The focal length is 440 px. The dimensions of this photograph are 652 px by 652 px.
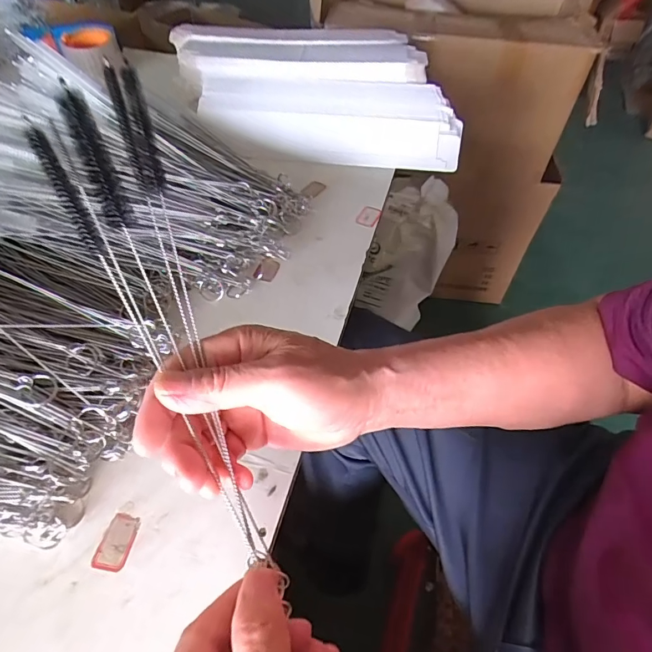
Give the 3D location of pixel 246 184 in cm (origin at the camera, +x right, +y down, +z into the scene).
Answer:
(-9.0, -15.9, 49.5)

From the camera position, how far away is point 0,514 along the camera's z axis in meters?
0.293

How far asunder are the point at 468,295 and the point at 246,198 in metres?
0.961

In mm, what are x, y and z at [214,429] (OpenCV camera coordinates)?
(-60, 56, 238)

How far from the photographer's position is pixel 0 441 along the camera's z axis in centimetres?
31.0

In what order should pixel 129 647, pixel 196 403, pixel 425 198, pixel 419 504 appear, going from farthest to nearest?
pixel 425 198 > pixel 419 504 > pixel 129 647 > pixel 196 403

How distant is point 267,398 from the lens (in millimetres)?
228

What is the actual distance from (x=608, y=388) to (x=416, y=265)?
74.8 cm

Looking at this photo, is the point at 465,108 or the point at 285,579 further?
the point at 465,108

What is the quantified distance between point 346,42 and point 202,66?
0.705 feet

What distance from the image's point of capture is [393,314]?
1112 mm

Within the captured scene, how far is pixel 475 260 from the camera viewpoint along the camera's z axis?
1.195 m

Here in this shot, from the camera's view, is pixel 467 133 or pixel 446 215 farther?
pixel 446 215

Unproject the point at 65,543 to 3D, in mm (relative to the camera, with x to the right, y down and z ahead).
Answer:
(-182, 152, 308)

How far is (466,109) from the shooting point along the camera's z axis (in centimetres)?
83.0

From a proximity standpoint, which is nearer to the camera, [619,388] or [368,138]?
[619,388]

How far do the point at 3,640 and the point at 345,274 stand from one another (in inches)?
15.71

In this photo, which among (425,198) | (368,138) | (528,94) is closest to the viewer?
(368,138)

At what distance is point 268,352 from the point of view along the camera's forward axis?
24.2 cm

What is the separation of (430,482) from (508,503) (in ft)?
0.241

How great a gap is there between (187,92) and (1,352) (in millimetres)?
526

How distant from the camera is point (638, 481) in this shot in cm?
25.3

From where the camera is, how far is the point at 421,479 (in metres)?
0.446
